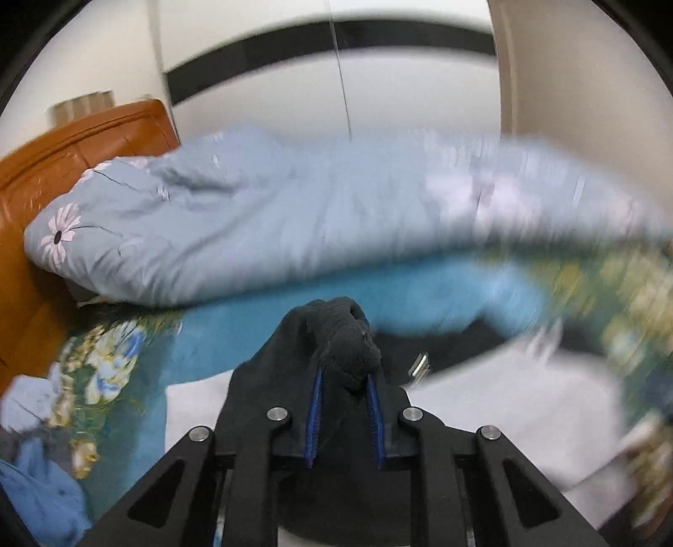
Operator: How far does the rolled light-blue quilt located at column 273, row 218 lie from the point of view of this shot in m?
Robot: Its depth is about 0.438 m.
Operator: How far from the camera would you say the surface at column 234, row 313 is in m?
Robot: About 0.367 m.
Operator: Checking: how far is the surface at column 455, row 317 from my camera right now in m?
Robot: I'd say 0.293 m.
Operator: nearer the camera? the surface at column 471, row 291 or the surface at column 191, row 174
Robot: The surface at column 471, row 291 is closer.
